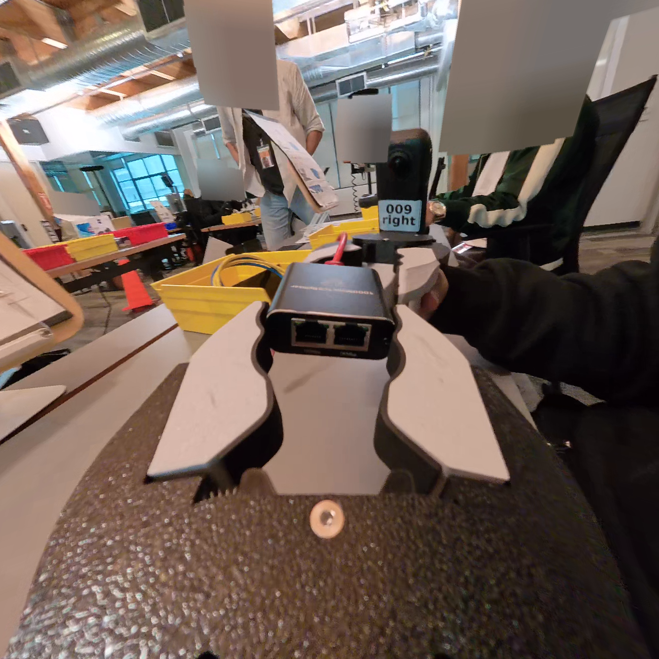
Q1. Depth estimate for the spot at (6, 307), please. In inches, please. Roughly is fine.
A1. About 14 inches.

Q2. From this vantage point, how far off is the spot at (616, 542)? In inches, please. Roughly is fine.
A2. Somewhere near 7 inches.

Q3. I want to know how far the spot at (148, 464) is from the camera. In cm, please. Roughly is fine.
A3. The camera is 6 centimeters from the spot at (148, 464).

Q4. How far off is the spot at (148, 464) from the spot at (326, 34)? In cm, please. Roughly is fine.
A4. Estimated: 623 centimeters.

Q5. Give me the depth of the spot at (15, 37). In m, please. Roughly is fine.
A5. It's roughly 3.90 meters from the lens.

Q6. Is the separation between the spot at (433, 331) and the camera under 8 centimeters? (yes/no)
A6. No

